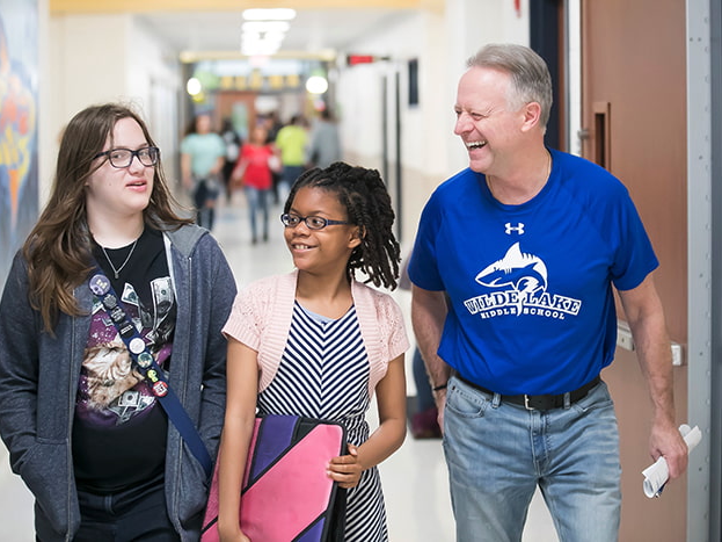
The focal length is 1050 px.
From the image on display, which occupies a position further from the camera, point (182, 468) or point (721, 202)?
point (721, 202)

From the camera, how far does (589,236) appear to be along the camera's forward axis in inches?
88.1

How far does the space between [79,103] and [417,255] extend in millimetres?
11920

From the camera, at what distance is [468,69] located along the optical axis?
2.32 meters

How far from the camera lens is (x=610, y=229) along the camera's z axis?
225 centimetres

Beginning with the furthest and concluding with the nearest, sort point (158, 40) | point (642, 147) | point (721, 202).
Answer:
point (158, 40) → point (642, 147) → point (721, 202)

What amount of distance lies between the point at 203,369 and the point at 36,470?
0.40 metres

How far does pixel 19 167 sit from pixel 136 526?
4.11m

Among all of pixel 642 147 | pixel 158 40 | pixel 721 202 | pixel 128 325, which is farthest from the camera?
pixel 158 40

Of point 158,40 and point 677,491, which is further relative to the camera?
point 158,40

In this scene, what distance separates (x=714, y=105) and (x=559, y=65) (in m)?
2.36

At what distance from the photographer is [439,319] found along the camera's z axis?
8.60 feet

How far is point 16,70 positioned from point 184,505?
4313mm

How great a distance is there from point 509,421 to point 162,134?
19087 millimetres

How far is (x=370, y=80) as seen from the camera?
1952 cm

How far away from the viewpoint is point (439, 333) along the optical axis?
261 centimetres

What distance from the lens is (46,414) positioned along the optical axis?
2.17 meters

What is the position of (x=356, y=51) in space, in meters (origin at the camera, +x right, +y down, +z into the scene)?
(-0.10, -4.76, 22.86)

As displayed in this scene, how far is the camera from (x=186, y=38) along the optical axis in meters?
21.3

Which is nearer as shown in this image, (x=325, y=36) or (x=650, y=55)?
(x=650, y=55)

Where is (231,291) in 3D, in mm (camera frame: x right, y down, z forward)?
(-287, 46, 2325)

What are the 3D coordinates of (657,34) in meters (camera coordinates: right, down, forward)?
(0.91, -0.73, 3.24)

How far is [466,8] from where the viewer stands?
30.5 ft
